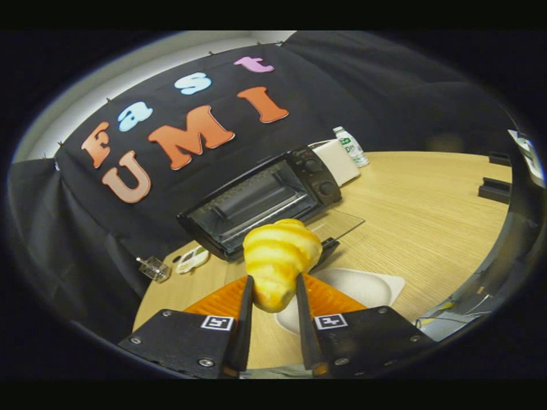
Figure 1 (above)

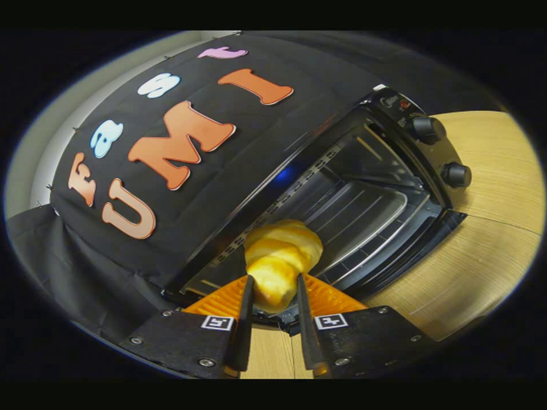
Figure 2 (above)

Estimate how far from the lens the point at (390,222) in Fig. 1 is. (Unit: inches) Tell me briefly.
Somewhere near 11.3 inches.
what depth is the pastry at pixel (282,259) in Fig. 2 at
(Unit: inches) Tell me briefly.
Maybe 5.6 inches.
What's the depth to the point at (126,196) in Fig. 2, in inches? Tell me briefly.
I'd say 27.6 inches.
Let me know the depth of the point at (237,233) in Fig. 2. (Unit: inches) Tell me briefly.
6.4 inches or so.
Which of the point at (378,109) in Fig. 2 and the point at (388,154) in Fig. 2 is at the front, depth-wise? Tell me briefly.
The point at (378,109) in Fig. 2 is nearer.
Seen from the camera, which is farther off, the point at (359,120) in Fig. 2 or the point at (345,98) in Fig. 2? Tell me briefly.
That would be the point at (345,98) in Fig. 2.
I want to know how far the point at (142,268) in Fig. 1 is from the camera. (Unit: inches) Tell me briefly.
Roughly 22.7 inches from the viewpoint.
